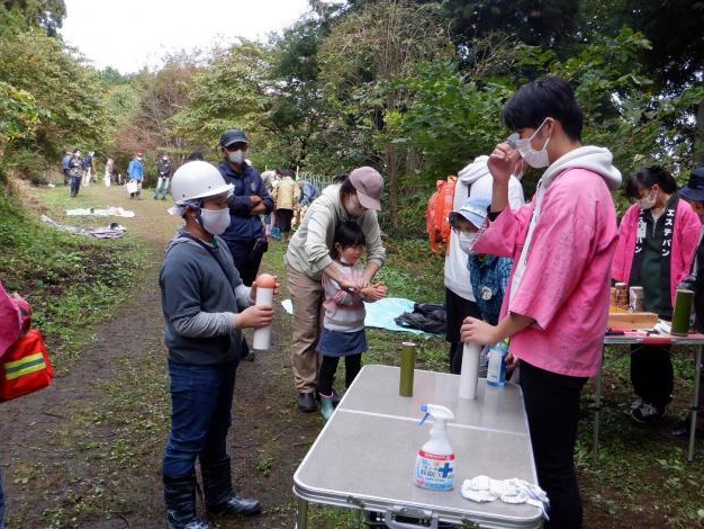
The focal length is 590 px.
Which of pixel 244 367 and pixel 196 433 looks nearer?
pixel 196 433

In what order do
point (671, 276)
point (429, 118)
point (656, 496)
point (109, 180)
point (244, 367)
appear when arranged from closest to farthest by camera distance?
1. point (656, 496)
2. point (671, 276)
3. point (244, 367)
4. point (429, 118)
5. point (109, 180)

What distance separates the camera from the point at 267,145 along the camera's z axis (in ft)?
64.2

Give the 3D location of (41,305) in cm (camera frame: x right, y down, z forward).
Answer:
(-357, 47, 678)

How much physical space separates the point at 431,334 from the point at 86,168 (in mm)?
26880

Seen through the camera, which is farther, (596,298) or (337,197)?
(337,197)

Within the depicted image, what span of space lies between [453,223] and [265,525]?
6.58 feet

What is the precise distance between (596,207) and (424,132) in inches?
201

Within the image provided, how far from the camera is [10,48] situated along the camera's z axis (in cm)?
1477

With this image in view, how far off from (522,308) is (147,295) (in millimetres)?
6856

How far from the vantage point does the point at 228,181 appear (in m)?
5.02

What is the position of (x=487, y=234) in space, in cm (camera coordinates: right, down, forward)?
(63, -14, 273)

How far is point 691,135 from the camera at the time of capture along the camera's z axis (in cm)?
875

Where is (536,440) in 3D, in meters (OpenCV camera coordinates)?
(0.71, 0.67, 2.23)

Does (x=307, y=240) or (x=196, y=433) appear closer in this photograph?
(x=196, y=433)

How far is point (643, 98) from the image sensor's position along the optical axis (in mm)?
6312

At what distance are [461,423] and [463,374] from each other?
333 millimetres

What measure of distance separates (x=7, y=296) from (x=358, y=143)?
39.6ft

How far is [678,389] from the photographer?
17.8ft

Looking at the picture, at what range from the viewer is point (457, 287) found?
4.02 metres

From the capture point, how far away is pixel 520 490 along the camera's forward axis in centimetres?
171

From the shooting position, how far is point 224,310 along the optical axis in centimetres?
274

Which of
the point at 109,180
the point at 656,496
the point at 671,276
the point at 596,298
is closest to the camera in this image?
the point at 596,298
